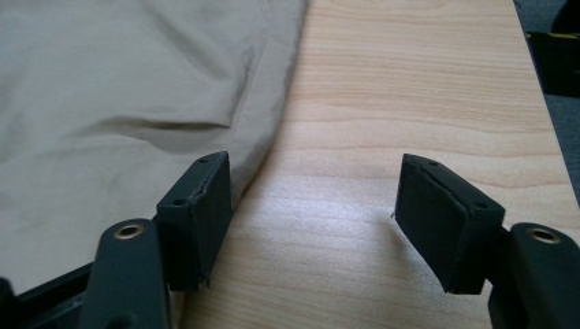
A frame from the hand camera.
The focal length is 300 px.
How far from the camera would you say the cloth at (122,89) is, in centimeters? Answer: 16 centimeters
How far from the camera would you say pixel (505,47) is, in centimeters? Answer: 16 centimeters
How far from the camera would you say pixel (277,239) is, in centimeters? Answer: 11 centimeters
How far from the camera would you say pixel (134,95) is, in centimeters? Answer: 16 centimeters
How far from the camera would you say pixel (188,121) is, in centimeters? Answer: 14 centimeters
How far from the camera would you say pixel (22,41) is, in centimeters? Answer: 19 centimeters
